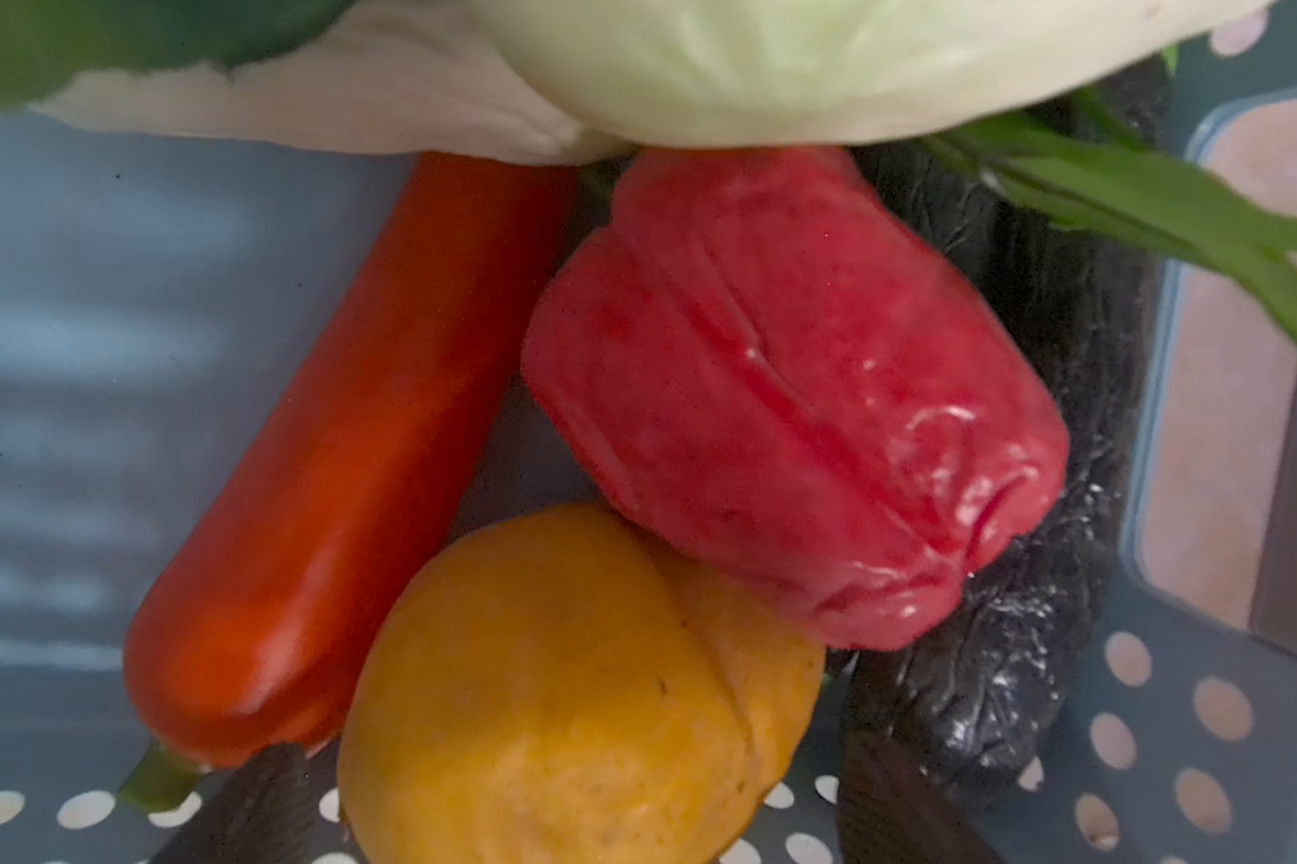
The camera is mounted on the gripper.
Scanning the photo bottom row first and moving up, which gets encountered earlier, the dark aubergine or the red pepper @ column 779, row 392?
The dark aubergine
With scissors working down from the picture's top, which of the yellow-orange fruit @ column 563, row 827 or the orange-red carrot do they reach first?
The orange-red carrot
Which border of the frame, right or left, lies nearest the orange-red carrot?
Left
Suppose a camera move to centre the dark aubergine is too large. Which side of centre will the dark aubergine end up on, right or left?
Left
If the camera had to face away from the dark aubergine, which way would it rotate, left or right?
Left
If the orange-red carrot were exchanged with the red pepper @ column 779, row 392, would the orange-red carrot have to travel rightward in the camera's view?
Yes
